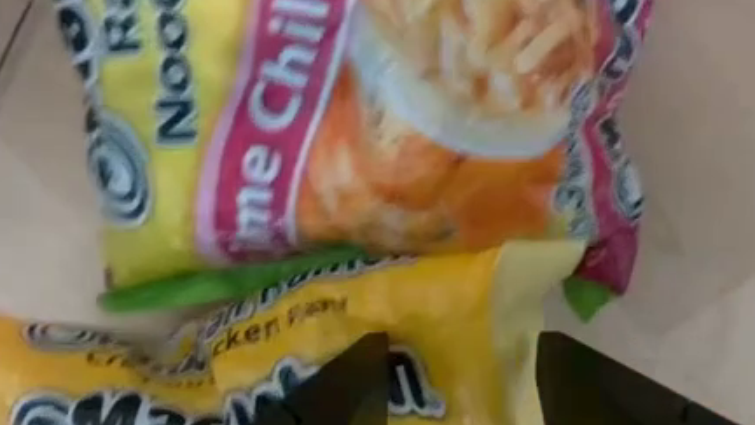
The gap from the gripper tips to the yellow packet at <79, 401> is around 3.1 inches.
